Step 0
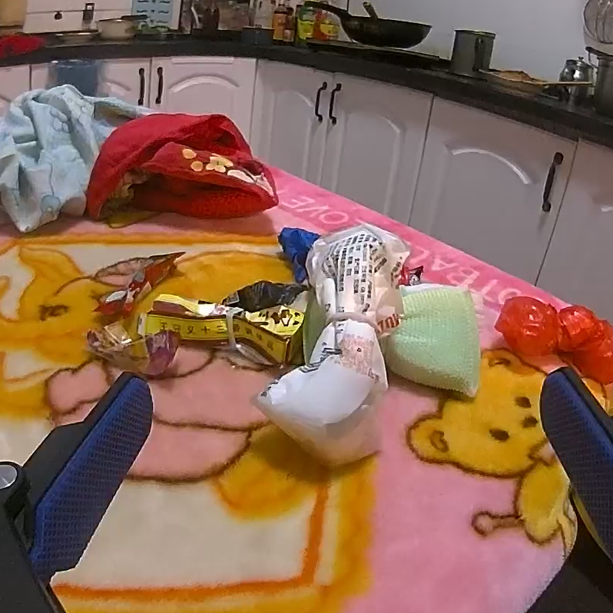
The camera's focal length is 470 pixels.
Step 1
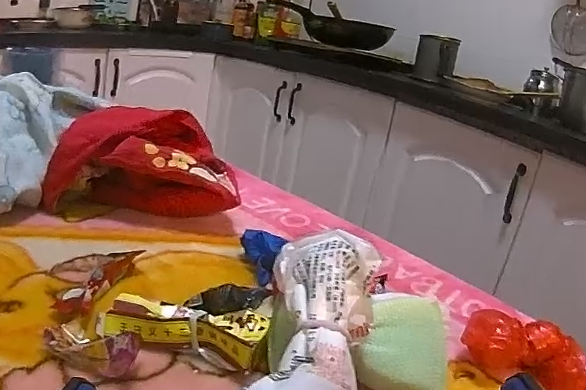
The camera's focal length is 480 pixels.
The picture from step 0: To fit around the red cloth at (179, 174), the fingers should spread 0.124 meters.
